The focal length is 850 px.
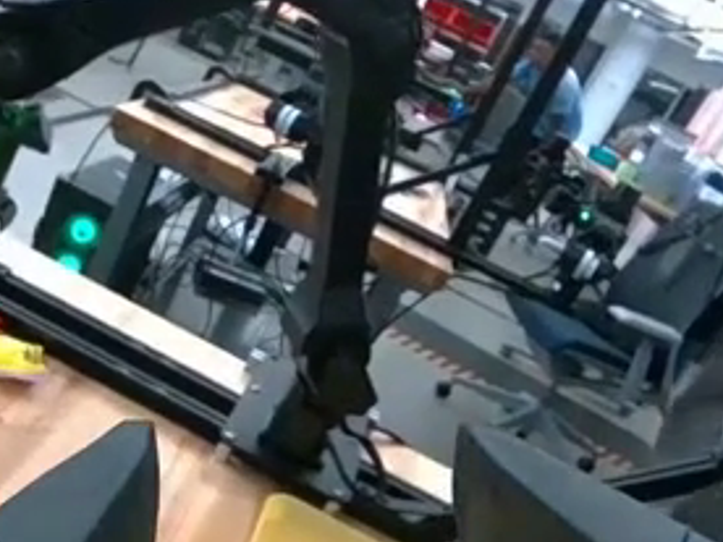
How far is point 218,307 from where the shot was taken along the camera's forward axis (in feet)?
9.828

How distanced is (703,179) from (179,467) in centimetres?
313.8

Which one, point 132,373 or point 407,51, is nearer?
point 407,51

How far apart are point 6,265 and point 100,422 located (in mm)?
229

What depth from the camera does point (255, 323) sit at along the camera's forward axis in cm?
303.0

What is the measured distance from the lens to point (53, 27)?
52.5cm

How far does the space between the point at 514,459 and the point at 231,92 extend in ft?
7.500

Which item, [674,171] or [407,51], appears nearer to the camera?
[407,51]

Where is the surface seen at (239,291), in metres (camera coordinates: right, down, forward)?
(-0.442, 0.075, 3.017)

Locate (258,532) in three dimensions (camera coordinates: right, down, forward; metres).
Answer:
(-0.071, 0.178, 0.563)

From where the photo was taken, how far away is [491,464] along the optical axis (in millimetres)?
96

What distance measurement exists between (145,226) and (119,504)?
2108 millimetres

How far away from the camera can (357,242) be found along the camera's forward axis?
26.92 inches

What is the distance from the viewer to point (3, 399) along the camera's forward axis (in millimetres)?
655

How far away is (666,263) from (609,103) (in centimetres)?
192.9

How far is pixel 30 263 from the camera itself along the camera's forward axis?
87.5 cm

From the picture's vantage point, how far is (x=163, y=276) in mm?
2793

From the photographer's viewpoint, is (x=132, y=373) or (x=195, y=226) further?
(x=195, y=226)

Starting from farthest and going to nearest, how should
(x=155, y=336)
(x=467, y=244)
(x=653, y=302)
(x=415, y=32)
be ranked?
1. (x=653, y=302)
2. (x=467, y=244)
3. (x=155, y=336)
4. (x=415, y=32)

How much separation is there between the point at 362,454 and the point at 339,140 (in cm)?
31.8

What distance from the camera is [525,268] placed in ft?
6.538

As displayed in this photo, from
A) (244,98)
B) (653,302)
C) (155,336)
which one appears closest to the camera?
(155,336)

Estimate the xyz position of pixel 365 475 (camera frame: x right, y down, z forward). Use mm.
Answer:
(2, 190, 787)
